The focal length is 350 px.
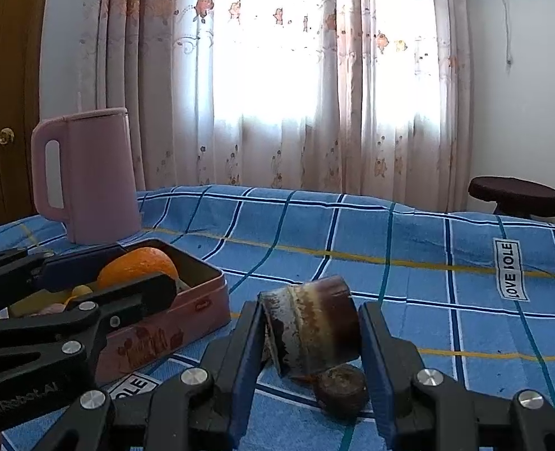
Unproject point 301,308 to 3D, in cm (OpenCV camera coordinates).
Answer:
(0.8, 2.7, 11.1)

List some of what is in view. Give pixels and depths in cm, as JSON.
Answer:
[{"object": "tin box", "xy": [170, 330], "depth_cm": 26.2}, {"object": "orange", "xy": [139, 266], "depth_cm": 16.0}]

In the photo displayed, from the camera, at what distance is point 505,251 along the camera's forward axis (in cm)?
34.9

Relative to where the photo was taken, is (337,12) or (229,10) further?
(337,12)

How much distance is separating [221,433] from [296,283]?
0.316 metres

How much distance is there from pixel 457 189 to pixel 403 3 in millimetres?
1323

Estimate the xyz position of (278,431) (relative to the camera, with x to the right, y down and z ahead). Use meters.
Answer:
(-0.002, 0.129, 0.188)

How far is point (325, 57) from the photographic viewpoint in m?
1.369

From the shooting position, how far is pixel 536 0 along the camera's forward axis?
1.498 metres

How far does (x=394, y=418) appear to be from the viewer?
6.6cm

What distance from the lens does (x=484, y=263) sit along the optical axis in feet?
1.167

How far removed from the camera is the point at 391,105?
172.5 centimetres

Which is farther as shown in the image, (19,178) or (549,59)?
(549,59)

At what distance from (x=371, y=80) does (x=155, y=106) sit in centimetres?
105.6

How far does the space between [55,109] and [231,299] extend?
102.0 cm

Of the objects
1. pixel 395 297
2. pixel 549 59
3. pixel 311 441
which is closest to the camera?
pixel 311 441

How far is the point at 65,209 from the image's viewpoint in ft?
1.634

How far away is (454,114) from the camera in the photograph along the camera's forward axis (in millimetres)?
2013
